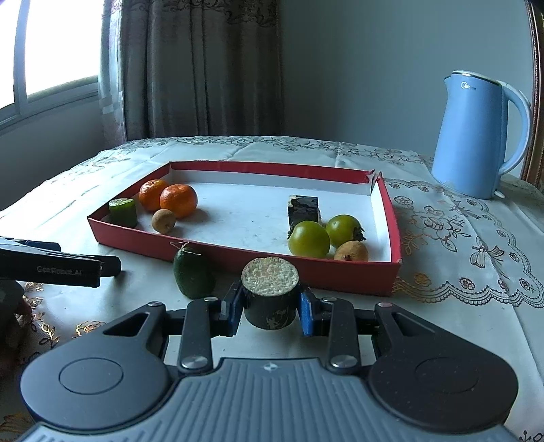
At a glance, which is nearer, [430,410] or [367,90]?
[430,410]

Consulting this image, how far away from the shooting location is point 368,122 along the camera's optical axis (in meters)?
1.037

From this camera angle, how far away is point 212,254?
19.2 centimetres

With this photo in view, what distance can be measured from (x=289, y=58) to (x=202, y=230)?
4.020 feet

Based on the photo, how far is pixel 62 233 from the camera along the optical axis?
26.3 centimetres

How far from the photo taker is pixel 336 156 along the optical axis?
1.624ft

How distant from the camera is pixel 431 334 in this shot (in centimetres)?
6.1

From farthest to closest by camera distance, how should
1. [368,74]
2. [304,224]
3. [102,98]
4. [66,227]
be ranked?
1. [368,74]
2. [102,98]
3. [66,227]
4. [304,224]

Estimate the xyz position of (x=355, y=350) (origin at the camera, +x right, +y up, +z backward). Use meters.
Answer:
(0.023, -0.034, -0.061)

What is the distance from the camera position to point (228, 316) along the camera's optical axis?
9.1 centimetres

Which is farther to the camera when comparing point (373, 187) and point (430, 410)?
point (373, 187)

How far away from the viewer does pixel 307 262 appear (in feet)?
0.578

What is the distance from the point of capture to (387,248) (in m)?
0.212

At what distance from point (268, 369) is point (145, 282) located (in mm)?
180

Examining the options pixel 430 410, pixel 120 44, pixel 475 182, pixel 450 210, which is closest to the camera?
pixel 430 410

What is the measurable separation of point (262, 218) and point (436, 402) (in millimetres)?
256

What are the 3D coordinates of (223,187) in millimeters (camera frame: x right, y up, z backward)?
(-65, 55, -355)

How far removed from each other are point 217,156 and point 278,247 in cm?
32.8

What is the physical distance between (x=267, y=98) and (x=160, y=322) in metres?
1.351

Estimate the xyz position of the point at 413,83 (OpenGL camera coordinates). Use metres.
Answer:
(0.609, 0.606, -0.829)

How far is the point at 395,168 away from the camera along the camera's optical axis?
1.457ft

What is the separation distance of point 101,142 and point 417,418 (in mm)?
1101

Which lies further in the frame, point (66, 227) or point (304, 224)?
point (66, 227)
